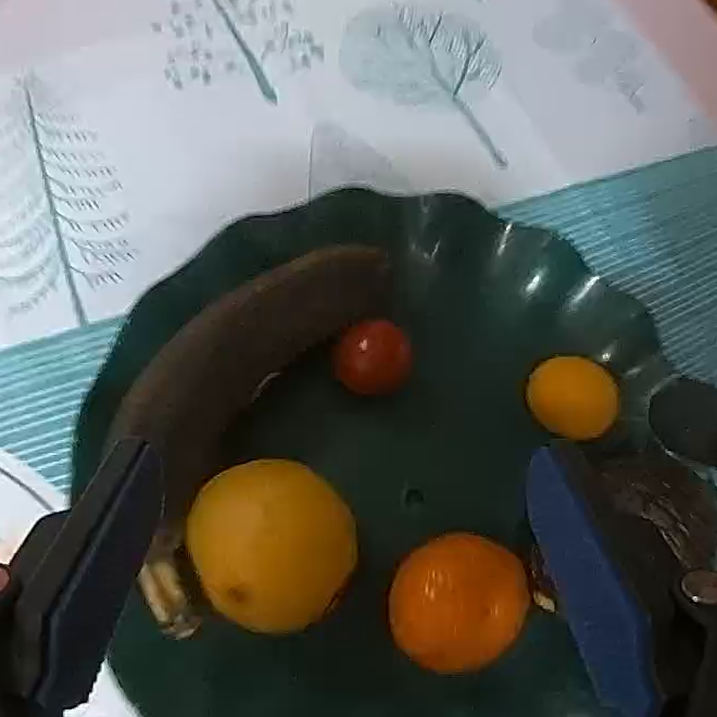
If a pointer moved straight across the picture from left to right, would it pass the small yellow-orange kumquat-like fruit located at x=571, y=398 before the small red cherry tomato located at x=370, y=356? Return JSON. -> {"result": "no"}
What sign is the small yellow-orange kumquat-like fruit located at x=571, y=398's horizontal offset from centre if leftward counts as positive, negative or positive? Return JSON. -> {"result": "negative"}
